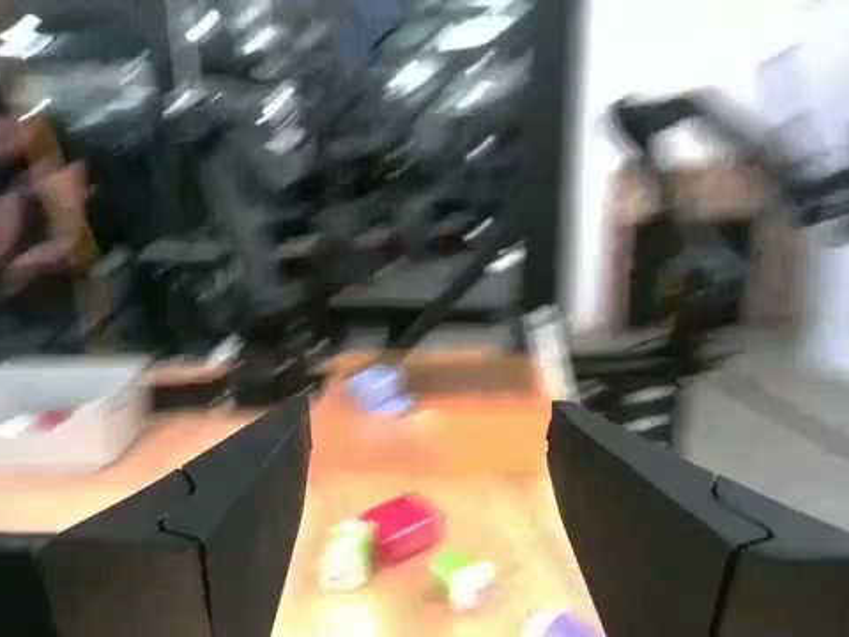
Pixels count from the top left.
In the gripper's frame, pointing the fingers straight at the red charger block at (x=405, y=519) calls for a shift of 0.016 m right and 0.263 m down.
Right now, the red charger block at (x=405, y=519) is 0.400 m from the gripper tips.
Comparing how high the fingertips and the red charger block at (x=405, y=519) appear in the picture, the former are higher.
